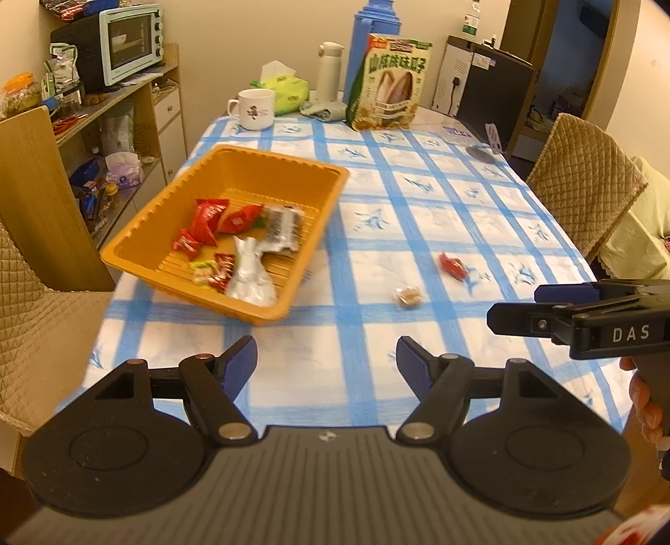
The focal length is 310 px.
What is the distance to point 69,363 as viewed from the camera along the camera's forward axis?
517mm

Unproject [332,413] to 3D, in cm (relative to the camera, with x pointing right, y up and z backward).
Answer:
(0.5, -13.1, -25.6)

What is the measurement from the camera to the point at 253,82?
2.276 ft

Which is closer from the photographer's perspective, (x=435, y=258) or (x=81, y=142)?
(x=435, y=258)

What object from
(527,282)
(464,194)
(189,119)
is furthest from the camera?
(189,119)

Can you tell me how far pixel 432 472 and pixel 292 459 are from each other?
0.027 meters

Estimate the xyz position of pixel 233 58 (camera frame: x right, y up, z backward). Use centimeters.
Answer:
(-41.6, 91.9, -112.3)

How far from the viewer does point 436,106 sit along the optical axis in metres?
1.233

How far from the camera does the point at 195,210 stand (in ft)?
1.311

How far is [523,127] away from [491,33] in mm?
2153

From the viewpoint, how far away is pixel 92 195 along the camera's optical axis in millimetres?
746

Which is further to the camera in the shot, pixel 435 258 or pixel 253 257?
pixel 435 258

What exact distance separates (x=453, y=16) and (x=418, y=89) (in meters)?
0.767

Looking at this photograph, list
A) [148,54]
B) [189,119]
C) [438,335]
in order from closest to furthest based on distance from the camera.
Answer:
[438,335] → [148,54] → [189,119]

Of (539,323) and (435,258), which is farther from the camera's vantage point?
(435,258)

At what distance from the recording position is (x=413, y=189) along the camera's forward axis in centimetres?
53.3

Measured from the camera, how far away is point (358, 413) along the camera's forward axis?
0.257m

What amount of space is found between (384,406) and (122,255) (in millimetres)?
308

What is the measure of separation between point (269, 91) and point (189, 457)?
28.53 inches

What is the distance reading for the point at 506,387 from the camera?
70 millimetres

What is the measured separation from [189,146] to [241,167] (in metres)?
1.225

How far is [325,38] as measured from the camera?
1087 millimetres

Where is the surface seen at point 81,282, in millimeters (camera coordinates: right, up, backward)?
(-812, -57, -803)
